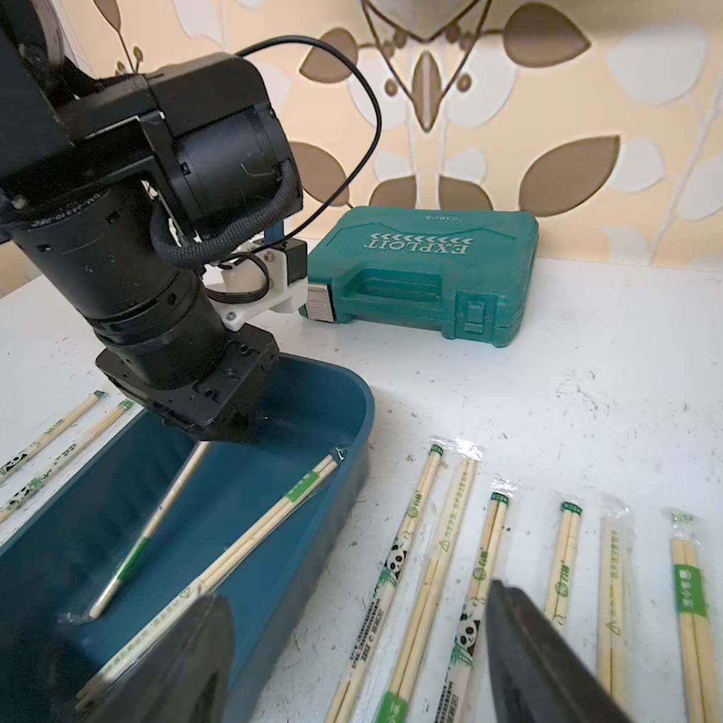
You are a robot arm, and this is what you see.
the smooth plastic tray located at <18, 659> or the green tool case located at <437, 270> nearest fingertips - the smooth plastic tray
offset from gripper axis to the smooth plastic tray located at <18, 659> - left by 7.7 inches; down by 6.4 inches
